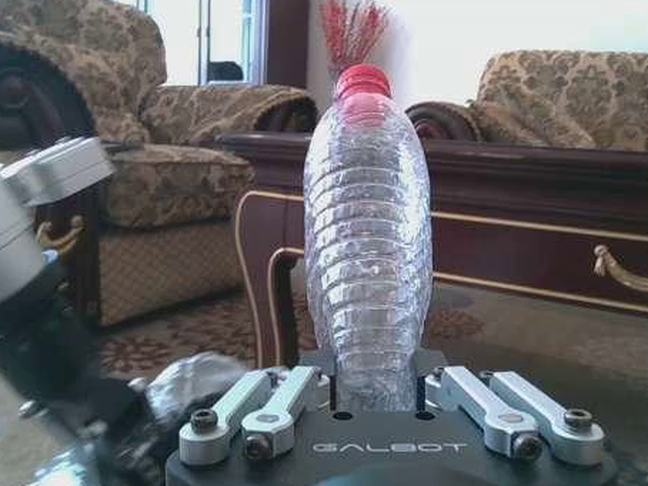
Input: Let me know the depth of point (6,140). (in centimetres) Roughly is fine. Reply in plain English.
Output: The camera is 108 centimetres from point (6,140).
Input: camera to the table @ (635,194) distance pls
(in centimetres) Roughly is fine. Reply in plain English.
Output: That's 68 centimetres.
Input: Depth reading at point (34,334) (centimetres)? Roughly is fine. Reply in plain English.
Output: 30 centimetres, roughly.
